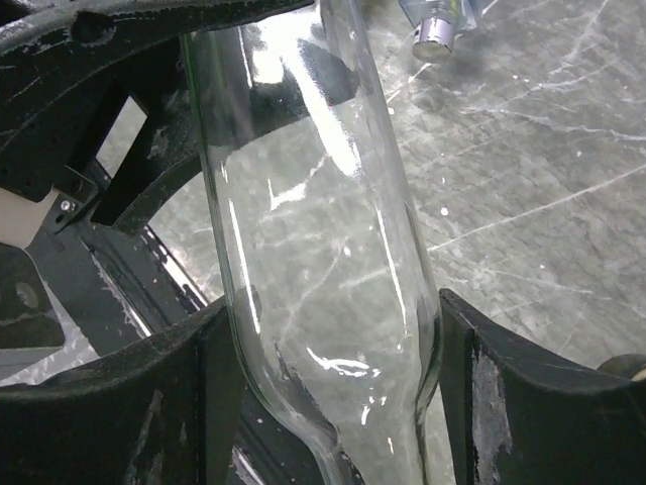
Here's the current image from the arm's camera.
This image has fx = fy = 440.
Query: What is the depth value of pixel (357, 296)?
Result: About 12.1 centimetres.
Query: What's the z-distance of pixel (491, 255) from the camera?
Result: Depth: 38.1 centimetres.
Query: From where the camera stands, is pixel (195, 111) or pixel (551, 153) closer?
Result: That's pixel (195, 111).
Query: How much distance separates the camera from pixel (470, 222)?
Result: Depth: 38.9 centimetres.
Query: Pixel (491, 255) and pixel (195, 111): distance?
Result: Somewhere around 31.2 centimetres.
